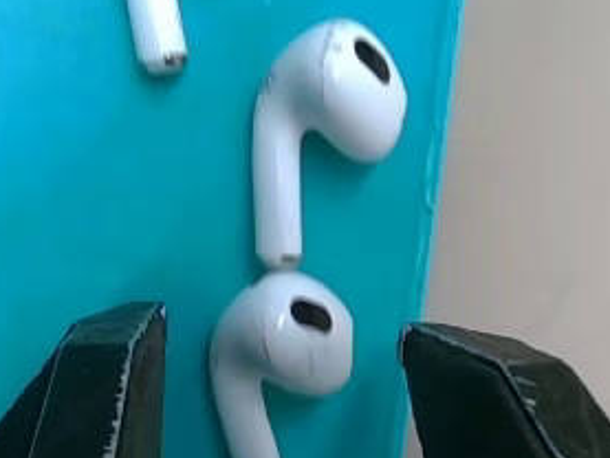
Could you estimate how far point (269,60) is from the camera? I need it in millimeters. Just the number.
112
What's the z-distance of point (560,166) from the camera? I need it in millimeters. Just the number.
123
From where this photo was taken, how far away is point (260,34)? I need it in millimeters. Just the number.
111
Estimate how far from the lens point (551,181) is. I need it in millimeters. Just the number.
123
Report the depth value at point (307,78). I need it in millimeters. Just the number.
105
